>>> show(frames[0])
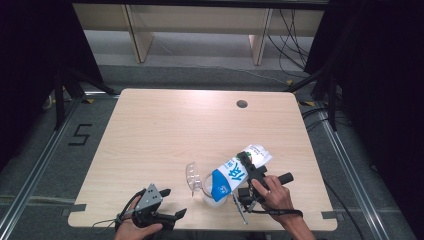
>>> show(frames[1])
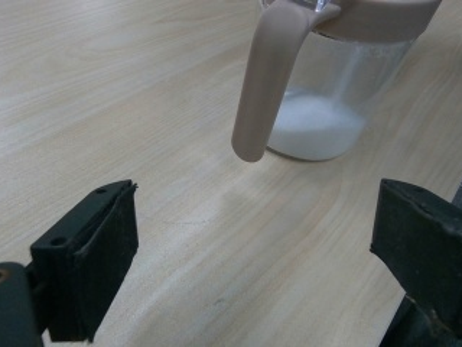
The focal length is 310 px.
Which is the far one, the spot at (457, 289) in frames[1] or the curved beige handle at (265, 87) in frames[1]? curved beige handle at (265, 87) in frames[1]
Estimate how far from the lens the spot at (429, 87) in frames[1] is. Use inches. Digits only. 10.1
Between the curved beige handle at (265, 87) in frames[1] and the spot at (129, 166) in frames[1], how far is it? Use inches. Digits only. 3.5
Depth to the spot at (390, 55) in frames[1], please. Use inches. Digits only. 5.4
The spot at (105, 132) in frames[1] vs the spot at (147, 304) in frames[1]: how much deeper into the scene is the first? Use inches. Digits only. 2.2
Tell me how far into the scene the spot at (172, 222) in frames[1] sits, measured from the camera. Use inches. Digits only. 6.0
